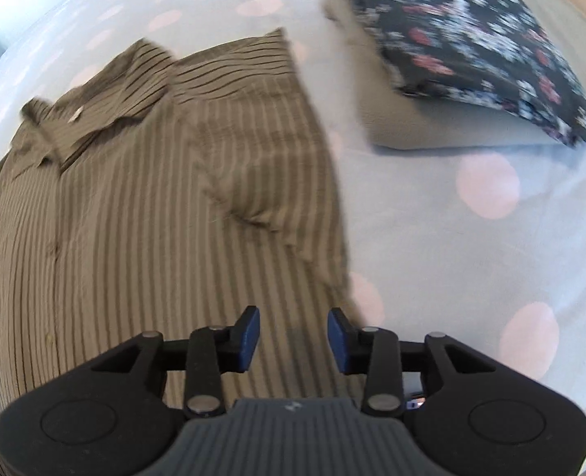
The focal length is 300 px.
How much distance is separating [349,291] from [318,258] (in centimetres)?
3.4

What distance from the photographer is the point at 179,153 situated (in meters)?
0.28

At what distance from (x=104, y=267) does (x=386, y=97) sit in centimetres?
29.3

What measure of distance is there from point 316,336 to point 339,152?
0.16 meters

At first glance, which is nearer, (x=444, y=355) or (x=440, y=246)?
(x=444, y=355)

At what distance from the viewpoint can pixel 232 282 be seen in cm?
23.4

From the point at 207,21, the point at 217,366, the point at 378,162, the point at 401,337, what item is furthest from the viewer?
the point at 207,21

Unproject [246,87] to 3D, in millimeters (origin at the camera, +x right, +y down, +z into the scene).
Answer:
(-47, -155, 284)

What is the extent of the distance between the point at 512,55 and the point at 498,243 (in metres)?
0.17

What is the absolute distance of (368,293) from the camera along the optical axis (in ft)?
0.72

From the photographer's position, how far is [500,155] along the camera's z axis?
0.24 meters

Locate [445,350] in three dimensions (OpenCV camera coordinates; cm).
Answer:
(4.8, 3.5, 8.2)

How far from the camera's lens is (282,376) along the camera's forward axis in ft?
0.68

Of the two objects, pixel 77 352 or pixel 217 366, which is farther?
pixel 77 352

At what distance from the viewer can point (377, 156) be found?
25.9cm

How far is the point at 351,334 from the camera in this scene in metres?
0.10

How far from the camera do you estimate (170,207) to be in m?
0.26

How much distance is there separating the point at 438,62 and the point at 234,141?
7.66 inches

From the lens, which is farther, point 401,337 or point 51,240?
point 51,240

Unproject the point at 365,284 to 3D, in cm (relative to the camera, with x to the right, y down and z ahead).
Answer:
(5.4, 3.5, 22.3)

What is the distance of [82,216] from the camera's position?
28.0cm

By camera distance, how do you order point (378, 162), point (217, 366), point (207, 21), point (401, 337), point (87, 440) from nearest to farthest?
point (87, 440) → point (217, 366) → point (401, 337) → point (378, 162) → point (207, 21)

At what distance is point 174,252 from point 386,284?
0.584 ft
